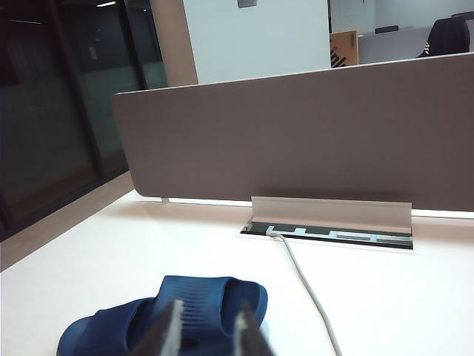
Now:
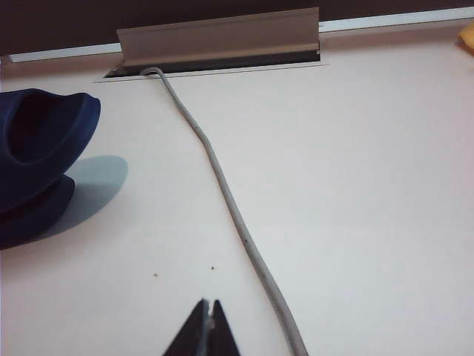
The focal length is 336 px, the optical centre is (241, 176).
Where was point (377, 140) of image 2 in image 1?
[461, 345]
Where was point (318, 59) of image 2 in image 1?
[411, 247]
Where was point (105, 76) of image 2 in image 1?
[241, 231]
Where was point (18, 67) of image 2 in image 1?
[174, 208]
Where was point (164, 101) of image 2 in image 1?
[289, 267]
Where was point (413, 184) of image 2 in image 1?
out of view
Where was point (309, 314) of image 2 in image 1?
out of view
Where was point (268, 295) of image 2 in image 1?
out of view
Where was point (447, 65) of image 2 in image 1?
out of view
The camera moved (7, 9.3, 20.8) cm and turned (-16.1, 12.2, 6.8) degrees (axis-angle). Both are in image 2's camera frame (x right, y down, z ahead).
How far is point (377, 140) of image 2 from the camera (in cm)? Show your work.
Match in image 1: (461, 345)
Lens distortion: small
Corrected for the turn = (461, 345) rotated by (16.1, -12.2, -6.8) degrees = (367, 210)
Shift in y = 210 - 140 = 70 px
Pixels from centre = 210 - 176 = 34 px
Depth = (focal length * move down - pixels from centre * move ahead) / shift = (336 * 9.3 - 34 * 20.8) / 70 = (3124.8 - 707.2) / 70 = 2417.6 / 70 = 34.5 cm
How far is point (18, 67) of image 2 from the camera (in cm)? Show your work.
Match in image 1: (174, 208)
Lens distortion: small
Corrected for the turn = (174, 208) rotated by (16.1, -12.2, -6.8) degrees = (93, 125)
Shift in x = 93 - 18 = 75 px
Pixels from centre = 93 - 241 = -148 px
Depth = (focal length * move right - pixels from centre * move ahead) / shift = (336 * 7 - (-148) * 20.8) / 75 = (2352 - (-3078.4)) / 75 = 5430.4 / 75 = 72.4 cm
